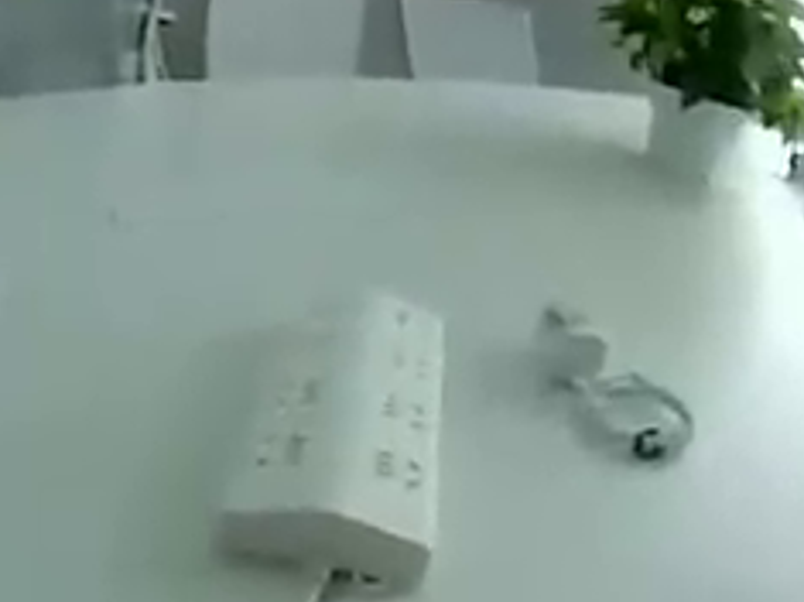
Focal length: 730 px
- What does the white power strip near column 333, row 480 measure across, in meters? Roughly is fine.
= 0.09
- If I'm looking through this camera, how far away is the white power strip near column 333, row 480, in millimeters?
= 300
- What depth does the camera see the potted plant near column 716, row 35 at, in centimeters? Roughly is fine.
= 77
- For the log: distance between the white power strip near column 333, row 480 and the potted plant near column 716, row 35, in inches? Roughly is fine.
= 34
